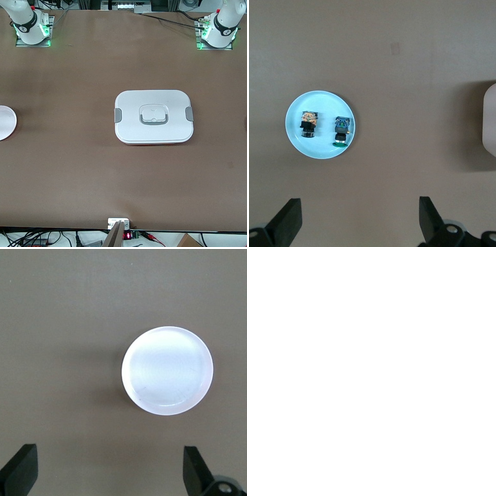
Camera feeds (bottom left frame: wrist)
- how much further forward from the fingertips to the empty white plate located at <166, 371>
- 35.9 centimetres
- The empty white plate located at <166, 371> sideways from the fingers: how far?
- 9.4 centimetres to the right
